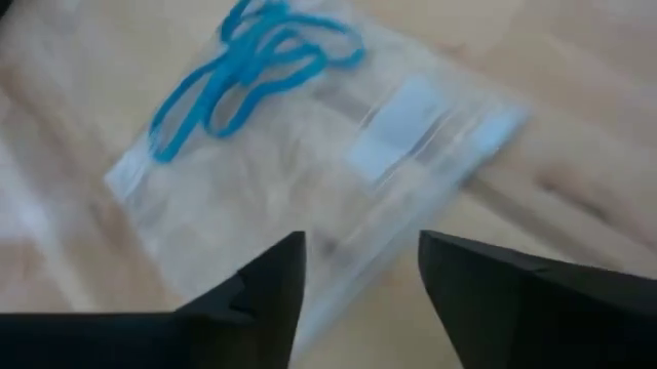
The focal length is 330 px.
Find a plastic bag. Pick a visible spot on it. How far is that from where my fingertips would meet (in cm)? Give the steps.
Where the fingertips would meet: pixel (362, 243), depth ≈ 10.9 cm
Plastic bag: pixel (354, 152), depth ≈ 14.9 cm
Ahead = object depth − fingertip depth = 14.9 − 10.9 = 4.0 cm
Right of the fingertips ≈ 0.0 cm
Down from the fingertips ≈ -3.4 cm
Total distance = √(ahead² + right² + down²) = √(4.0² + 0.0² + (-3.4)²) = 5.2 cm
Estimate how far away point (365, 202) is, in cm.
14.2
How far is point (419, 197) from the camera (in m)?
0.135
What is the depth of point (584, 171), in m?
0.116
